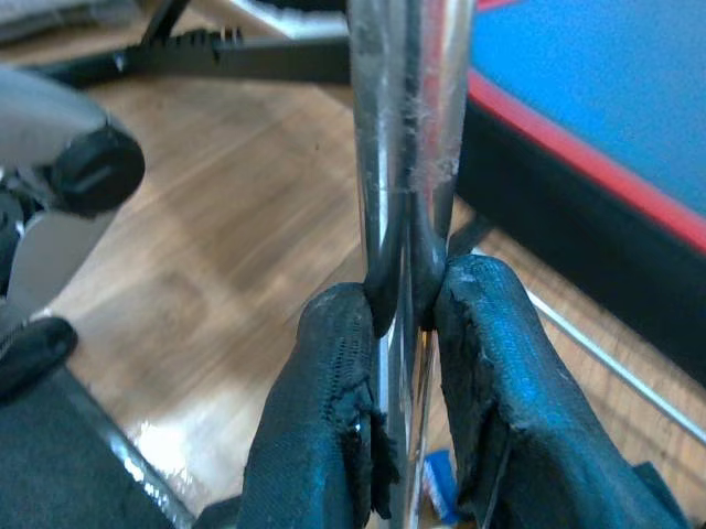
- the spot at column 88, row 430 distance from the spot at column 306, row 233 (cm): 42.4
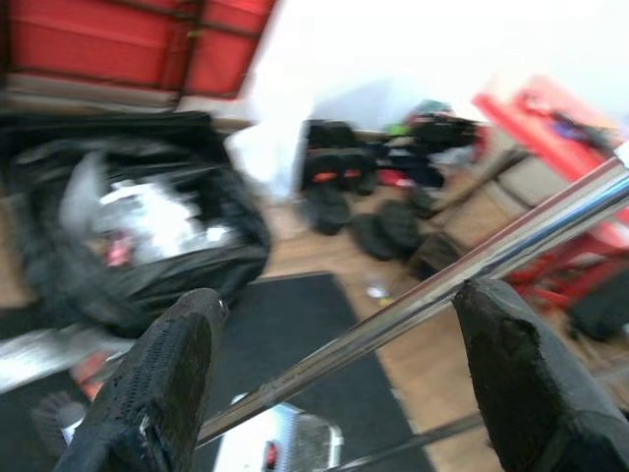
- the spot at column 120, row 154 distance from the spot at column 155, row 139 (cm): 10.0
